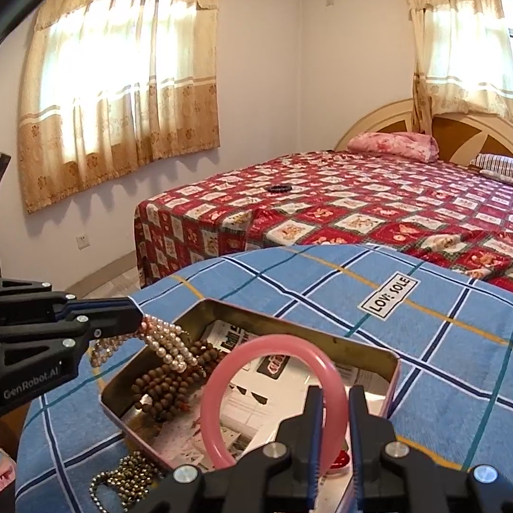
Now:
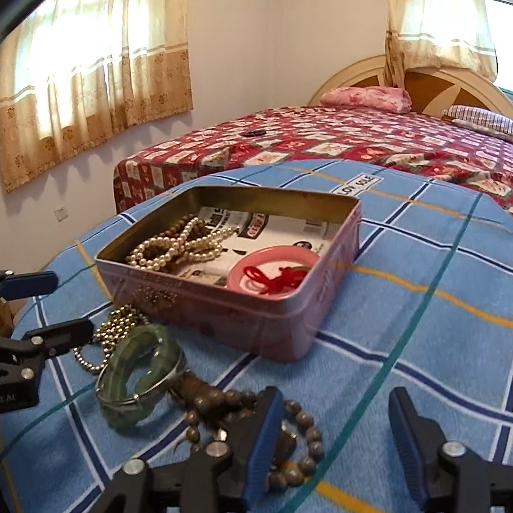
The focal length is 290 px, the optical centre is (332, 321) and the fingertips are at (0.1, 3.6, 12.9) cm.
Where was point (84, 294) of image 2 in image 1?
[92, 415]
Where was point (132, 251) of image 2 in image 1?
[140, 381]
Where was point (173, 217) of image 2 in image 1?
[185, 333]
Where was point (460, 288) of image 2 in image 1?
[494, 459]
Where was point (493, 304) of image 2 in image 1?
out of view
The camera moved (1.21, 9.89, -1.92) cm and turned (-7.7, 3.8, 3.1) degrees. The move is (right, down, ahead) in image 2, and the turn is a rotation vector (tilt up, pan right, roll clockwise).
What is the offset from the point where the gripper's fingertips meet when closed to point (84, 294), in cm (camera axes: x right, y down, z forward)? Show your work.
In image 1: (92, 415)
Lens distortion: too large to triangulate
Depth ≈ 20.2 cm
Right of the camera ≈ -23.9 cm
Down from the camera ≈ -2.6 cm
From the fingertips = (right, down, depth) - fingertips = (-23.9, -2.6, 20.2) - (0.1, 3.6, 12.9) = (-24.0, -6.2, 7.3) cm
Would the fingertips close on that exact spot? no
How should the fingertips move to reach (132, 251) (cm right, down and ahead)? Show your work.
In image 1: (140, 381)
Lens distortion: too large to triangulate
Depth ≈ 21.7 cm
Right of the camera ≈ -18.6 cm
Down from the camera ≈ -6.5 cm
From the fingertips = (right, down, depth) - fingertips = (-18.6, -6.5, 21.7) - (0.1, 3.6, 12.9) = (-18.7, -10.1, 8.8) cm
Would the fingertips close on that exact spot? no
